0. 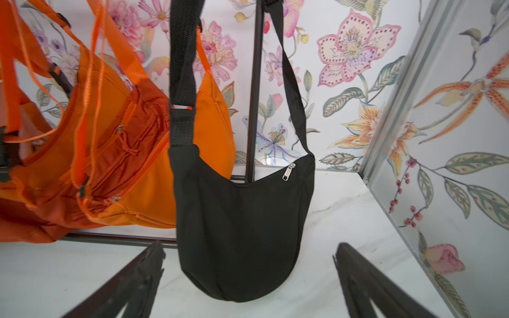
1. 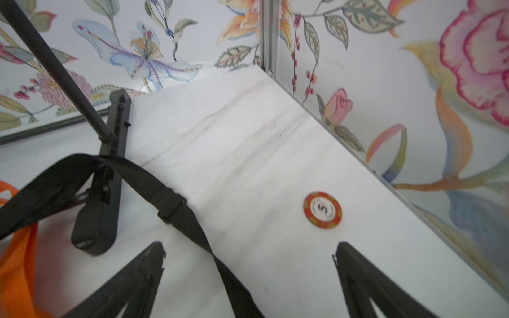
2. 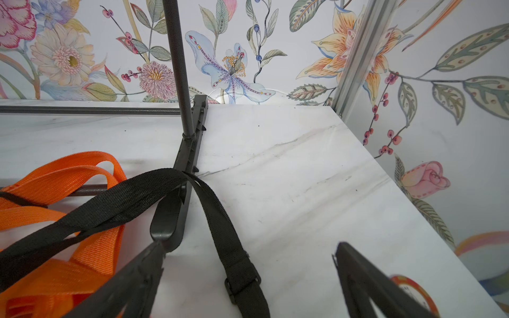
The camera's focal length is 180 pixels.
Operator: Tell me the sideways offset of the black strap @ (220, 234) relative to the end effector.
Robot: left by 0.031 metres
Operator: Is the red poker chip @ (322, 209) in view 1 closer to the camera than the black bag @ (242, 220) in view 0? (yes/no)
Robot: yes
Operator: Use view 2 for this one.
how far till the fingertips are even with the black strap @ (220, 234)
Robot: around 0.069 metres
